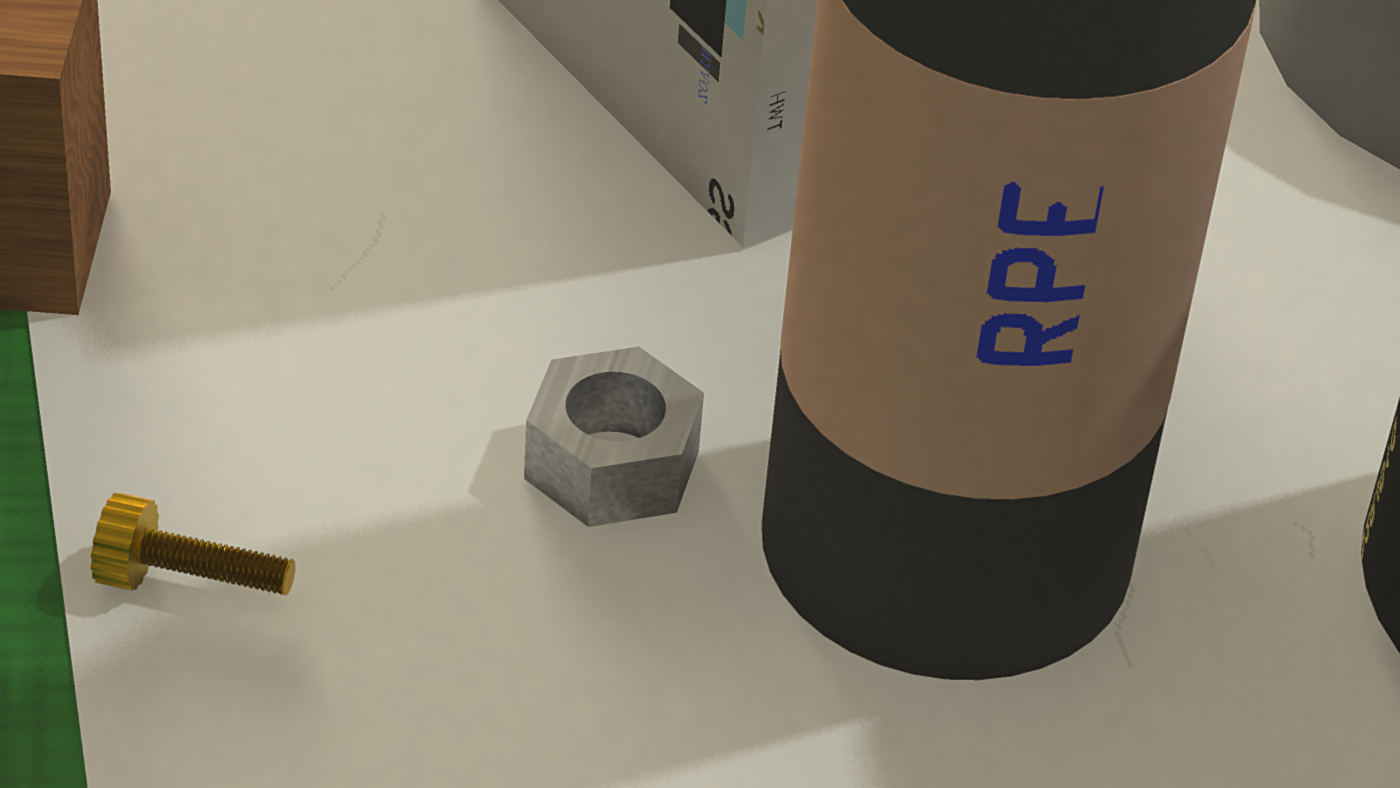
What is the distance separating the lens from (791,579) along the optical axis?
542mm

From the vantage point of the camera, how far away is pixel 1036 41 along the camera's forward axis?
0.45 metres

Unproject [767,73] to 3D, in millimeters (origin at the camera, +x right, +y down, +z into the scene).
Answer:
(11, -54, 580)

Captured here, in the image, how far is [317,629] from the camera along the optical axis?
53.5 cm

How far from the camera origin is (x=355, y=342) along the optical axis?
1.910 ft

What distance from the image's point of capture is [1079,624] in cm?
53.6

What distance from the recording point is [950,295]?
1.583ft

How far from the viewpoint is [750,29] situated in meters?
0.58

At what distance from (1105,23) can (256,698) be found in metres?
0.17

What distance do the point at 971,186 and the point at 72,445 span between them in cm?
17.0

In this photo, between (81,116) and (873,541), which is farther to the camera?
(81,116)

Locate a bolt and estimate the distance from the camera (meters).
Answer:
(144,547), 0.533 meters

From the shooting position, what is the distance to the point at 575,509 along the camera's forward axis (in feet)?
1.82

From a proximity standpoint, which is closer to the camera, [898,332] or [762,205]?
[898,332]

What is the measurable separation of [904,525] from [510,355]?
0.10 metres

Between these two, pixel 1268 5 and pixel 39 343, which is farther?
pixel 1268 5

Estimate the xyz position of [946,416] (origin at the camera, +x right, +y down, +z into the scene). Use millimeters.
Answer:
(35, 3, 498)

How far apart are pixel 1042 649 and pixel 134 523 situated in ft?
0.46
